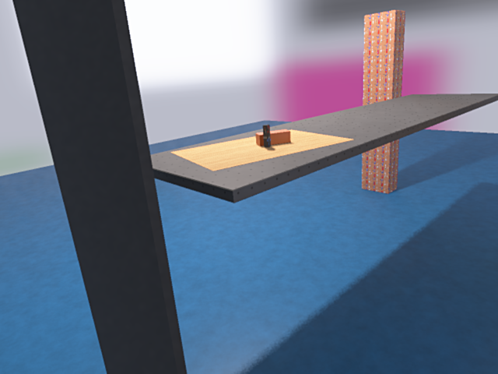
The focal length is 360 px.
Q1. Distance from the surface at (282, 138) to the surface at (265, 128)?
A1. about 3.2 inches

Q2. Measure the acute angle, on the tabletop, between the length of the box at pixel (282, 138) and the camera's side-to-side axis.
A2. about 16°

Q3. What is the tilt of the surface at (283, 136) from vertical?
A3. about 1°

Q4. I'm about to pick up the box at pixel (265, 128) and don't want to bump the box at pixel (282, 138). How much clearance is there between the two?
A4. about 0.4 inches

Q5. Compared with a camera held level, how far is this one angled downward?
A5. about 18°

